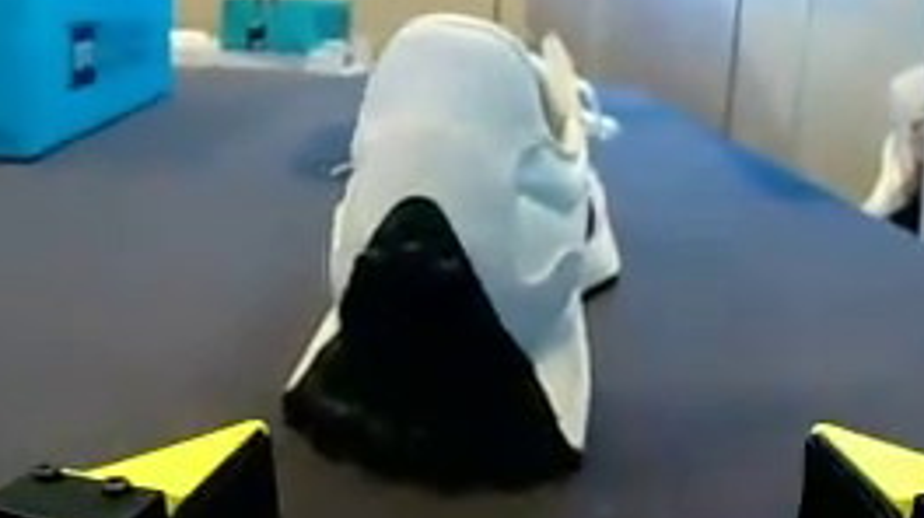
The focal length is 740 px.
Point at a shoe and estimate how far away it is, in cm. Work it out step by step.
Pixel: (446, 369)
Edges: (334, 222), (578, 285)
Size in the image = √((578 - 334)² + (285 - 222)²) = 252 px
Physical size ≈ 6.9 cm
Depth = focal length × physical size / size in the image = 740 × 6.9 / 252 = 20.3 cm
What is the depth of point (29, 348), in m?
0.22
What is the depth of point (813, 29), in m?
2.19
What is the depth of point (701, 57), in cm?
232.5
